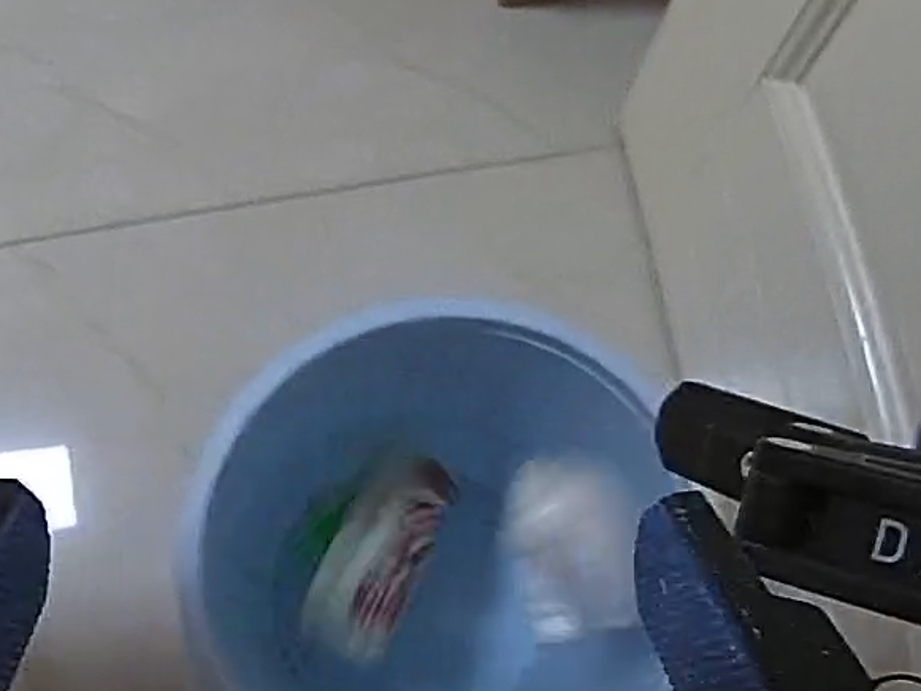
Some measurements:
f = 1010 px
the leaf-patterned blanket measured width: not in this picture
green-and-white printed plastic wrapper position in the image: (382, 545)
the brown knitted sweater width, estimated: not in frame
